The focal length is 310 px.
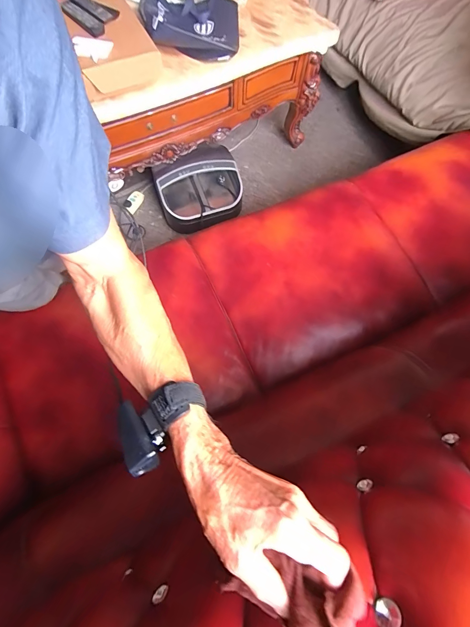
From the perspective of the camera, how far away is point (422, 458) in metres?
0.370

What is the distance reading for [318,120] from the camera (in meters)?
1.660

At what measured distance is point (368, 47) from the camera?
144.1 cm

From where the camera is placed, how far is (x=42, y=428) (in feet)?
2.469

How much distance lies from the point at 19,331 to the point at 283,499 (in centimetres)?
87.6

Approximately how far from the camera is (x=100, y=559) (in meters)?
0.503

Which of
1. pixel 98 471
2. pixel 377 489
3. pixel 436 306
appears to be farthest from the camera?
pixel 436 306

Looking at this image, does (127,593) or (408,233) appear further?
(408,233)

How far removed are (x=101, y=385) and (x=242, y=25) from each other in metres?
1.363

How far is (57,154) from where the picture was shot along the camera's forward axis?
22.7 centimetres

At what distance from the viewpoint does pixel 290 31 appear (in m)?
1.147

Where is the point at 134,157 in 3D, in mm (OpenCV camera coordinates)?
(-398, -618, 1217)

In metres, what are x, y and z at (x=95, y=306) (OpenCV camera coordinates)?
(-0.158, -0.008, 0.347)

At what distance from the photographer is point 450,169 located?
1.056 meters

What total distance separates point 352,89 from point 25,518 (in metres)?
2.128

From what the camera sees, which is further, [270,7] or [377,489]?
[270,7]

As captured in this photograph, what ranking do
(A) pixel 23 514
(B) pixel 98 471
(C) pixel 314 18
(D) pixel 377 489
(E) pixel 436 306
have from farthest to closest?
(C) pixel 314 18
(E) pixel 436 306
(B) pixel 98 471
(A) pixel 23 514
(D) pixel 377 489

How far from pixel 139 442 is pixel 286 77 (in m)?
1.459

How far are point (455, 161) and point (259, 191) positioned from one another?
801mm

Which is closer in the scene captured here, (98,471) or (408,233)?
(98,471)

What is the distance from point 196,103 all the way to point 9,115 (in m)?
1.144

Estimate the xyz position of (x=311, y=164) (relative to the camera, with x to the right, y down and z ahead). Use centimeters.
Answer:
(40.1, -78.2, 161.6)

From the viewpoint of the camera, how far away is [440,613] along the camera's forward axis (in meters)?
0.236
